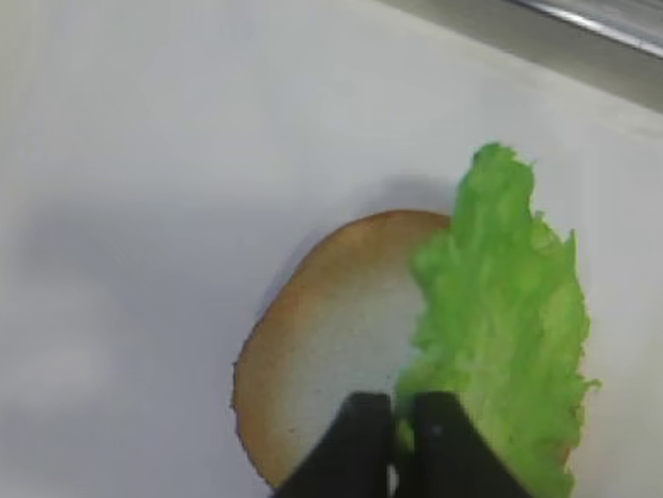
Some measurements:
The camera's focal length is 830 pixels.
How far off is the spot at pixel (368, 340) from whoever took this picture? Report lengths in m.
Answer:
It's about 0.227 metres away.
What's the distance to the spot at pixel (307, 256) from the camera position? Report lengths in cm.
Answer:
About 23.6 centimetres.
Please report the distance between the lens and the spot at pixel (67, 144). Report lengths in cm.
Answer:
It's roughly 28.1 centimetres from the lens.
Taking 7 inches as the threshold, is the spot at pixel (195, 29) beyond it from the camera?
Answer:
Yes.
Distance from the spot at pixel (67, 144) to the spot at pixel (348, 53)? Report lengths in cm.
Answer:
Looks like 9.9 centimetres.
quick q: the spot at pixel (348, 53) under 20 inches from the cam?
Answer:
Yes.
